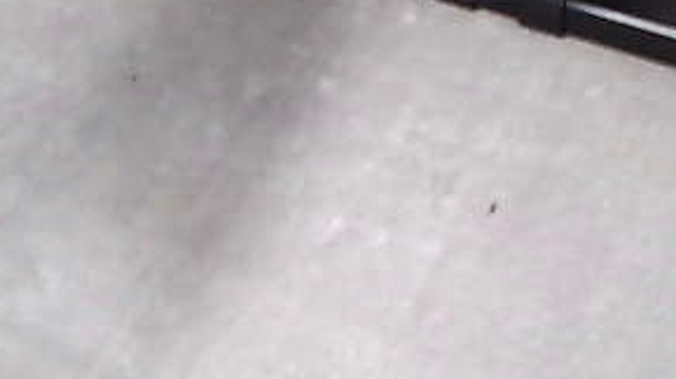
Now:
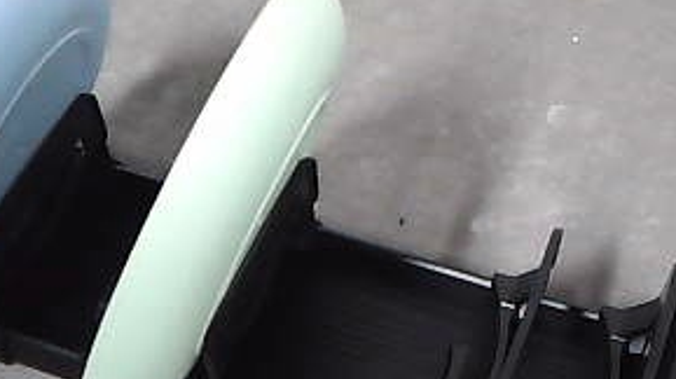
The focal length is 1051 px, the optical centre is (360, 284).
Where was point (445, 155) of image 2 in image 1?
out of view
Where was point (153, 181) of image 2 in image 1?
out of view
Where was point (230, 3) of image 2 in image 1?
out of view
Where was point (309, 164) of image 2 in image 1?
out of view
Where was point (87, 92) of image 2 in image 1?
out of view
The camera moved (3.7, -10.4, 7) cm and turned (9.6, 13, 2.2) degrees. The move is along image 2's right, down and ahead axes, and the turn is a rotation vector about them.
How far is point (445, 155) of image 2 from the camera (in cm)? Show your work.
Match in image 1: out of view, so can't triangulate
Depth ≈ 55.5 cm
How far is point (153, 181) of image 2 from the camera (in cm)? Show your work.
Match in image 1: out of view, so can't triangulate
Depth ≈ 53.2 cm
